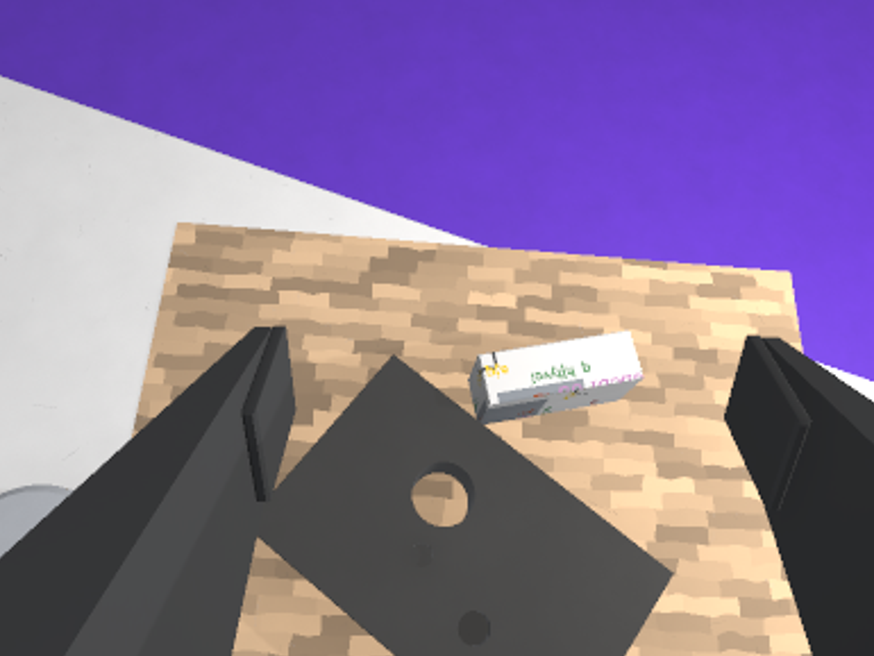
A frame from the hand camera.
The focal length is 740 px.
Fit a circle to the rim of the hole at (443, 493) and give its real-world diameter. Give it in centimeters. 3.5
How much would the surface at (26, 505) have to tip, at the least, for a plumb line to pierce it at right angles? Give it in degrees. 1
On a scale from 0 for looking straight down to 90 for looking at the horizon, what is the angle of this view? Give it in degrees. 22
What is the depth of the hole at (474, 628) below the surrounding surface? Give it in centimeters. 1.0
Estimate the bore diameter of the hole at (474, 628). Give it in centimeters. 1.7
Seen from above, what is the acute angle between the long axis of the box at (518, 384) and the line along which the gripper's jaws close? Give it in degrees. 12
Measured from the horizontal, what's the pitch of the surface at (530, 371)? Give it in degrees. 0
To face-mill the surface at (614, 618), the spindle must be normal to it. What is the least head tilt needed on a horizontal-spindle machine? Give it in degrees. 90
